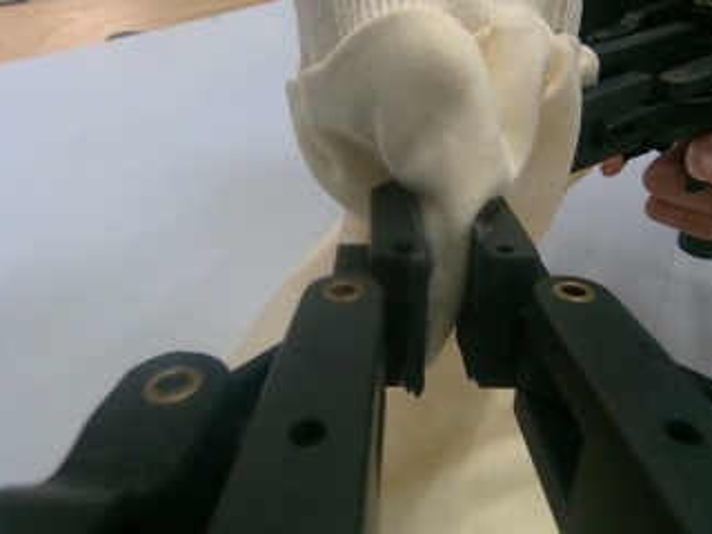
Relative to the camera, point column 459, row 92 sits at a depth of 9.4 centimetres.
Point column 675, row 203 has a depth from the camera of 20.3 centimetres.
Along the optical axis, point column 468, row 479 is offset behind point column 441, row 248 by 8.5 centimetres.
